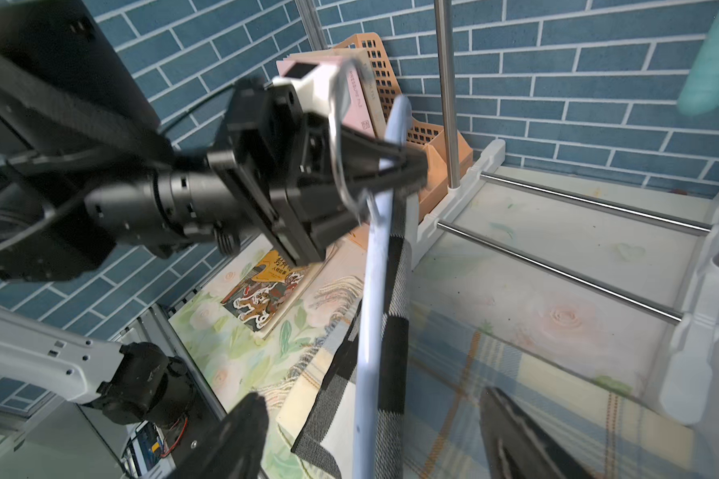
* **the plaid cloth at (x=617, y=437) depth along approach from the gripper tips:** 11 cm
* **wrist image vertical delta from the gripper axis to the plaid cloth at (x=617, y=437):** down 21 cm
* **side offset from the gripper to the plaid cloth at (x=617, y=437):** right 27 cm
